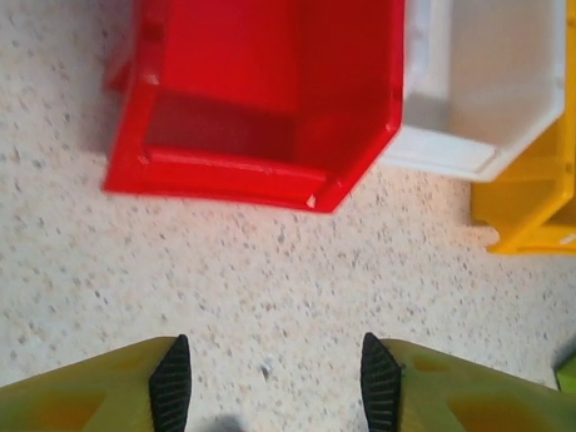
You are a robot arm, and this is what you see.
**For this image, determine the depth of the point at (x=20, y=238). I need it in centimeters. Round it. Don't use digits.**
Twenty-one centimetres.

**What's the z-distance of the point at (x=357, y=30) from the camera? I need it in centimeters. Round it. Don't use digits.**
Twenty-four centimetres.

**From where this photo was taken, how far away is the point at (x=544, y=18)? I need it in centimeters. Round it. Don't use digits.**
Twenty-nine centimetres.

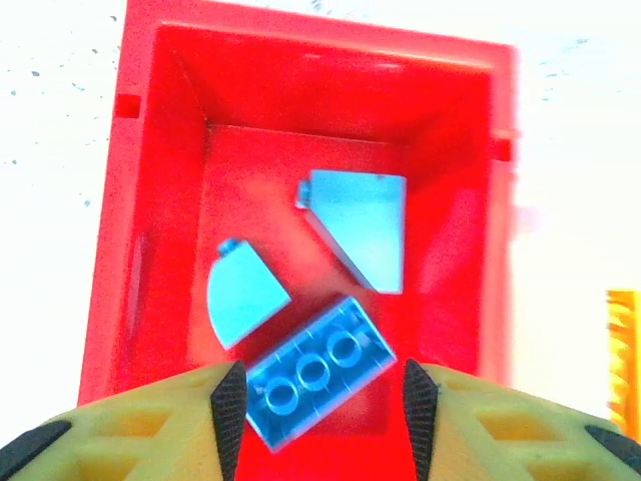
**For this image, determine the depth of the point at (x=585, y=347). I need it in centimeters. Round it. Don't use digits.**
Twenty centimetres.

**What's the z-distance of the point at (x=577, y=287) from the camera? I need it in centimeters. Round it. Don't use digits.**
Twenty centimetres.

**From where this photo was taken, how far away is the point at (x=447, y=401)? I need it in centimeters. Round it. Don't use digits.**
Seven centimetres.

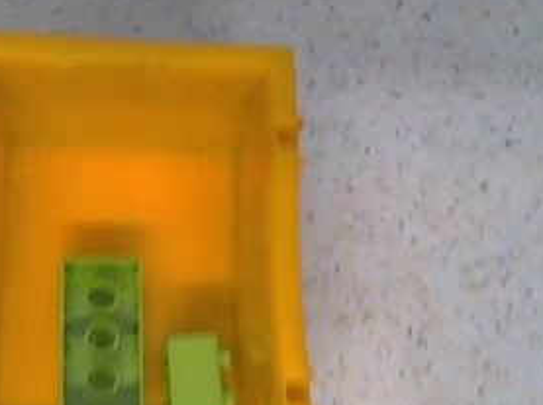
**For this image, determine the depth of the point at (x=175, y=263). I need it in centimeters. Round it. Don't use digits.**
Thirty-two centimetres.

**What's the z-distance of the point at (x=522, y=106) from the camera? I need it in centimeters. Round it. Don't use digits.**
Thirty-nine centimetres.

**From where this photo was taken, how far away is the point at (x=34, y=341)? I need it in centimeters. Round it. Don't use digits.**
Thirty centimetres.

